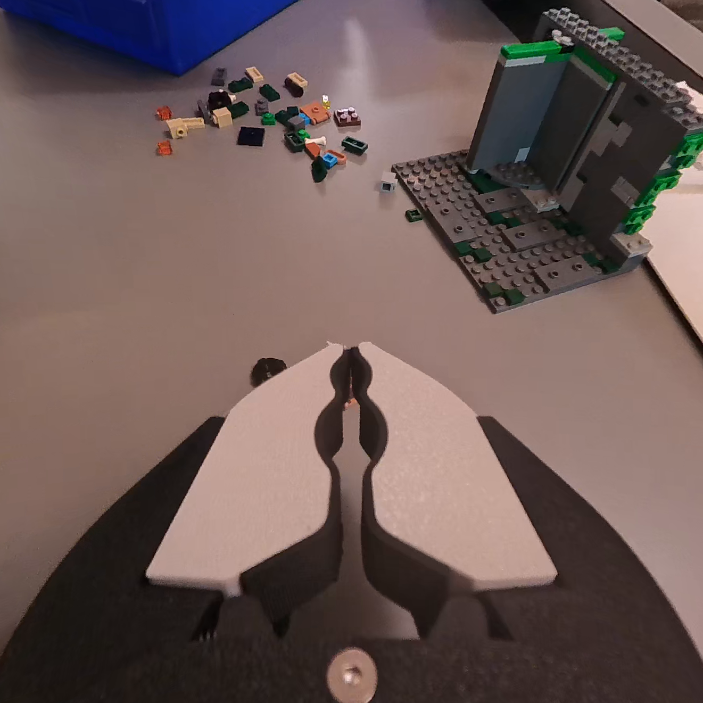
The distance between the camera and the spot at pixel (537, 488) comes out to 0.077 meters.
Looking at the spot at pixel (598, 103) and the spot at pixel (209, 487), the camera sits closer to the spot at pixel (209, 487).
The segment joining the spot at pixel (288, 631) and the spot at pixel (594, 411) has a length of 0.161 meters.
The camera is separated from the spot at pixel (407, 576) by 0.067 meters.
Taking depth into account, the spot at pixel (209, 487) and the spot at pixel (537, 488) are 0.060 meters apart.
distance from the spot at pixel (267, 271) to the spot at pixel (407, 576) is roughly 0.192 meters
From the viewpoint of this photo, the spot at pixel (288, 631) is 0.142 meters away.
